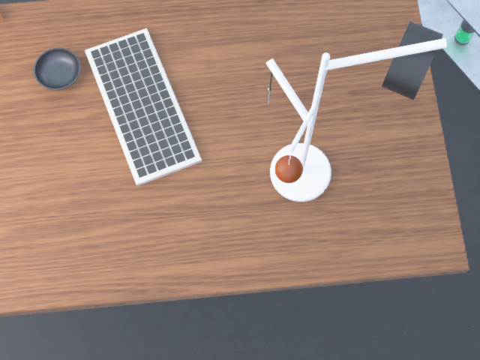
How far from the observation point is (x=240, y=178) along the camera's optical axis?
4.840 ft

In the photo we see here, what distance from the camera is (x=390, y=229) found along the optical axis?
1444 millimetres

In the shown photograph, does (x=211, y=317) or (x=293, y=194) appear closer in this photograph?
(x=293, y=194)

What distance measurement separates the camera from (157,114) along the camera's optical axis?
1499 millimetres

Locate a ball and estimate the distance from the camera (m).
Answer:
[288, 169], 1.168 m

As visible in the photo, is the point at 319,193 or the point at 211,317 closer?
the point at 319,193

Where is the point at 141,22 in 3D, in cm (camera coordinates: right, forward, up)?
(-19.8, 158.2, 31.6)

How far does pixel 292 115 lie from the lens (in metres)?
1.517

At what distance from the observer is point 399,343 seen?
224.2 centimetres

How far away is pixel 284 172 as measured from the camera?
1170mm

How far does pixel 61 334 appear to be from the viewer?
2249mm

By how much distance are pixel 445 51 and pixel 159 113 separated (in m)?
1.348

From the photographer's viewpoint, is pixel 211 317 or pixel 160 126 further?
pixel 211 317

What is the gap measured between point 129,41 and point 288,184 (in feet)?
1.400

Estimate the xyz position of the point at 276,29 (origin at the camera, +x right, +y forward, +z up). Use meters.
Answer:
(0.073, 1.577, 0.301)

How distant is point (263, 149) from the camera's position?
1494mm

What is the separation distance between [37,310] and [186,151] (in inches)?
15.49
